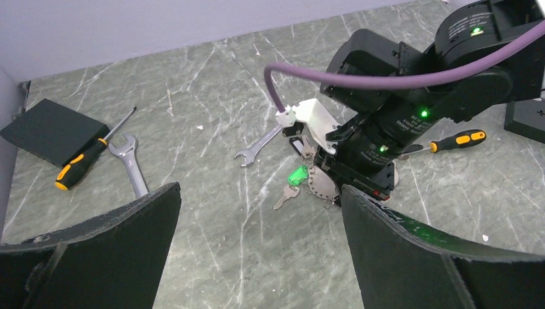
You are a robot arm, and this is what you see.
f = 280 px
How far is the orange-and-black screwdriver at pixel [74, 170] displaced sideways from the gripper fingers? Answer: Left: 12.4 in.
Would a 10 in advance of the TCP along its approach vector fall short of the orange-and-black screwdriver at pixel [74, 170]? Answer: No.
If the hand keeps moving straight where it points, how far until the fingertips are level with the plain silver key at pixel [290, 190]? Answer: About 6.4 in.
Question for the scene: gripper goes 20 in ahead in its facing direction — is the wrench at pixel [123, 152] still beyond it? Answer: No.
